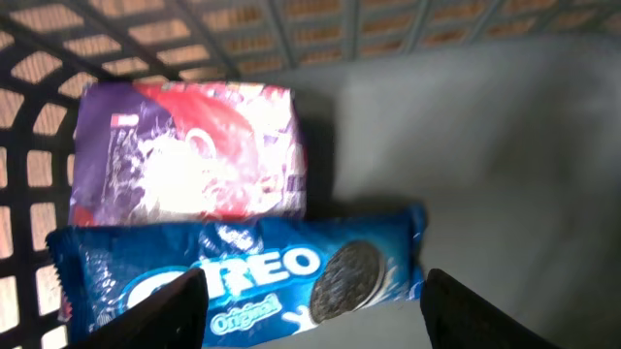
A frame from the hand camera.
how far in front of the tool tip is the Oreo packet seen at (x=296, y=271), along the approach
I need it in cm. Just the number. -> 4.4
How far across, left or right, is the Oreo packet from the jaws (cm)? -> 0.7 left
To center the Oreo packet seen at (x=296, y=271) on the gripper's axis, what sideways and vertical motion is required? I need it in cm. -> 0.7 left, 3.6 down
